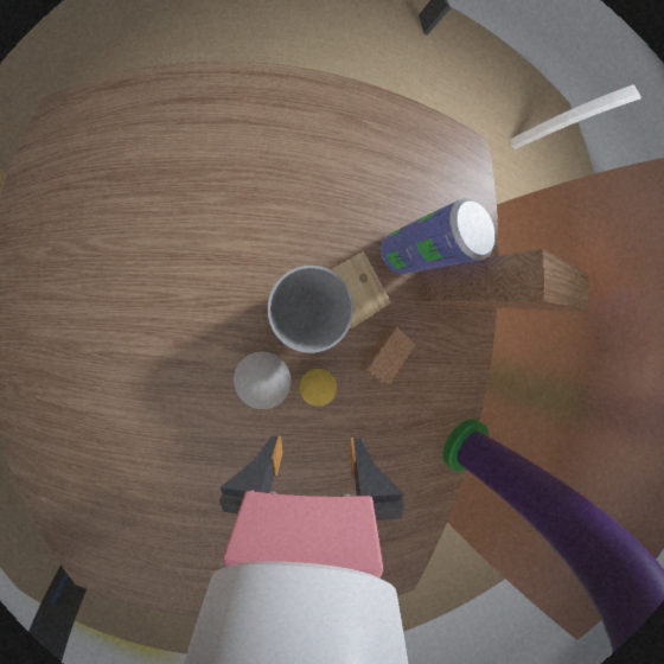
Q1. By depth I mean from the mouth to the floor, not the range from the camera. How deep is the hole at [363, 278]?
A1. 0.5 centimeters

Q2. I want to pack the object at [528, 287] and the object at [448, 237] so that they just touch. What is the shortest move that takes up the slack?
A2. 1.0 centimeters

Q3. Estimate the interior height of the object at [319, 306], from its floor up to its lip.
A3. 7.8 centimeters

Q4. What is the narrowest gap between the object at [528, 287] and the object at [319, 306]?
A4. 11.9 centimeters

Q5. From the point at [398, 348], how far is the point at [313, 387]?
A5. 10.9 centimeters

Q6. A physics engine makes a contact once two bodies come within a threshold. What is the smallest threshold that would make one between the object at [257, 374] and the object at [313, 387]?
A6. 1.2 centimeters

